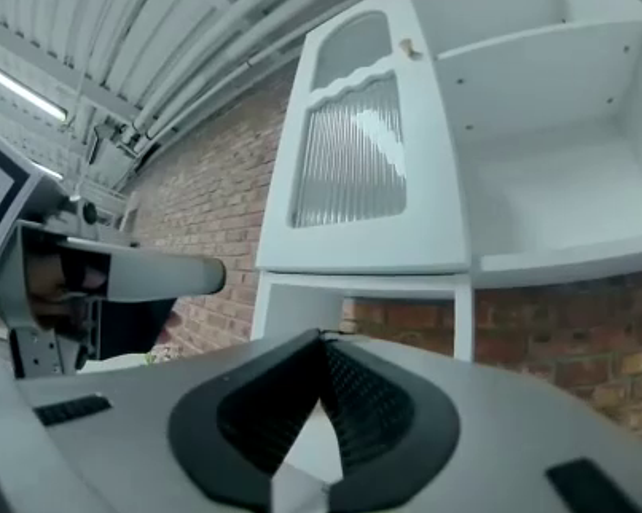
Tell me: the surface at [429, 3] or the surface at [168, 40], which is nearer the camera? surface at [429, 3]
What's the depth to the surface at [386, 300], in millimeters? Leave out the unit. 574
quick q: the surface at [185, 191] under 600 mm from the cam? Write 1 for yes and 0 for no. 0
Distance of the surface at [172, 53] relative to the surface at [429, 3], in millimeters? Leave out the unit. 2088
The surface at [217, 271] vs the surface at [161, 292]: is the first one nearer the camera? Write 1 for yes and 0 for no. 0
